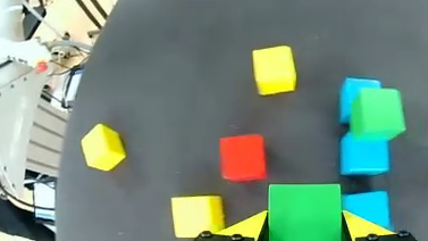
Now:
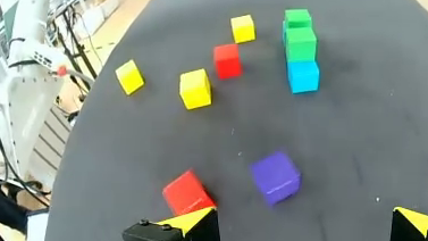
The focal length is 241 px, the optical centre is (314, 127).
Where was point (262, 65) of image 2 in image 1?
[302, 162]
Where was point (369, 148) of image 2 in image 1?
out of view
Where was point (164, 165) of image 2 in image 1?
out of view
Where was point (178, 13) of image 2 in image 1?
out of view
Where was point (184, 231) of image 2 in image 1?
on the gripper
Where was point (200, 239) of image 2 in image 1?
on the gripper
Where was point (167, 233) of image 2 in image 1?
on the gripper
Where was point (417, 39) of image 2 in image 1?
out of view
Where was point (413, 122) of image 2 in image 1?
out of view
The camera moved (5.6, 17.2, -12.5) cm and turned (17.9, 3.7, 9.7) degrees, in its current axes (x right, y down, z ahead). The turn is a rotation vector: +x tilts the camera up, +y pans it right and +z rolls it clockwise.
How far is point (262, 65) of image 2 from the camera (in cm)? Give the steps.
Same point in image 1: (302, 162)
Lens distortion: small
Corrected for the turn = (302, 162) rotated by (-17.9, -3.7, -9.7) degrees = (298, 249)
Disparity in y = 249 − 65 = 184 px
Pixels from centre = 249 − 127 = 122 px
Depth = (focal length × move down − pixels from centre × move ahead) ÷ disparity = (241 × 17.2 − 122 × (-12.5)) ÷ 184 = (4145.2 − (-1525)) ÷ 184 = 5670.2 ÷ 184 = 30.8 cm
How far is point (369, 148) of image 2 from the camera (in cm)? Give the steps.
Same point in image 1: out of view, so can't triangulate
Depth ≈ 23.7 cm
